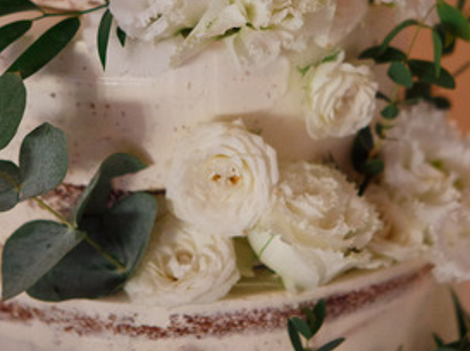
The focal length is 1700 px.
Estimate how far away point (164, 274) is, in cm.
70.2
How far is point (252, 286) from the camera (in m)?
0.723
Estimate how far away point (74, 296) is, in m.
0.699
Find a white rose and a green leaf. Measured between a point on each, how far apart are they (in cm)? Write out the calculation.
White rose: pixel (314, 226), depth ≈ 68.8 cm
Green leaf: pixel (102, 252), depth ≈ 69.6 cm
Gap in the image plane ≈ 8.7 cm
Depth gap = 69.6 − 68.8 = 0.8 cm
Straight-line distance = √(gap in the image plane² + depth gap²) = √(8.7² + 0.8²) = 8.7 cm
